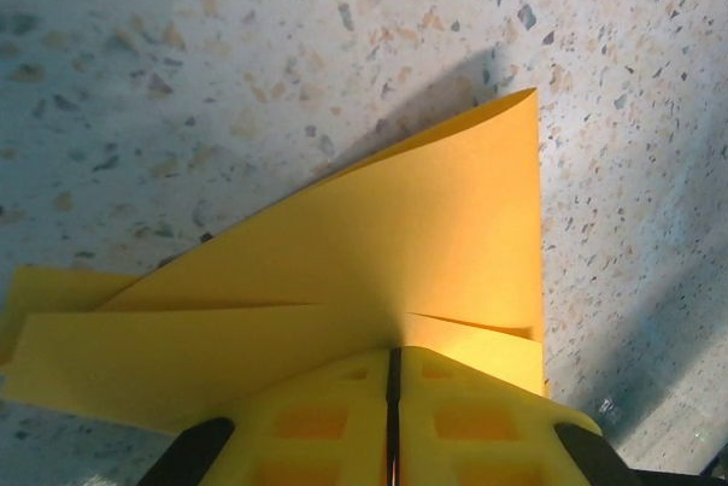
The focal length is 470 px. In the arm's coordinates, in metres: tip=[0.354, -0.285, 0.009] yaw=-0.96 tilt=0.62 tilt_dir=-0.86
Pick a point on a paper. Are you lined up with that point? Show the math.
Paper: pixel (398, 233)
Where the gripper would land if lowered straight down: (390, 366)
Offset right in the picture ≈ 0.000 m
Offset up in the picture ≈ 0.031 m
Picture right, in the arm's axes = (cos(yaw), sin(yaw)) = (cos(-0.96), sin(-0.96)) = (0.574, -0.819)
Picture up, in the arm's axes = (-sin(yaw), cos(yaw)) = (0.819, 0.574)
Move = offset right × picture right + offset up × picture up = 0.000 × (0.574, -0.819) + 0.031 × (0.819, 0.574) = (0.025, 0.018) m
Goal = tip + move = (0.354, -0.285) + (0.025, 0.018) = (0.379, -0.267) m
Length of the move = √(0.025² + 0.018²) = 0.031 m
Lined up (within 0.02 m)? 0.031 ≥ 0.02, so no
